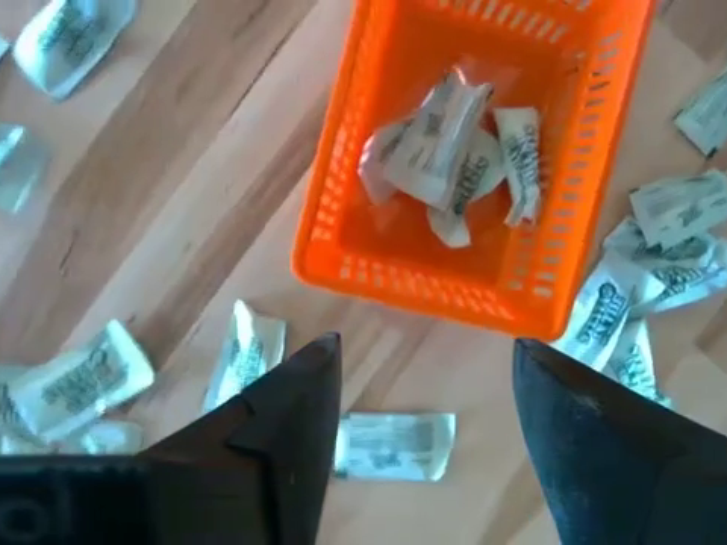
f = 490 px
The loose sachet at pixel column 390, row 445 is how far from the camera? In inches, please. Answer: About 9.8 inches.
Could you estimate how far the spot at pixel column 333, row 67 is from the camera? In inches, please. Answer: About 9.5 inches.
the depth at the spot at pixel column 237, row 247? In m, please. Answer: About 0.244 metres.
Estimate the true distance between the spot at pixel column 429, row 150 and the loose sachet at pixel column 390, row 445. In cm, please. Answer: About 14.8 centimetres.
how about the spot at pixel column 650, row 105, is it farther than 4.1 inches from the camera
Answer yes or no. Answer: Yes.
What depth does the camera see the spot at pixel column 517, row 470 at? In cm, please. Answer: About 25.7 centimetres.
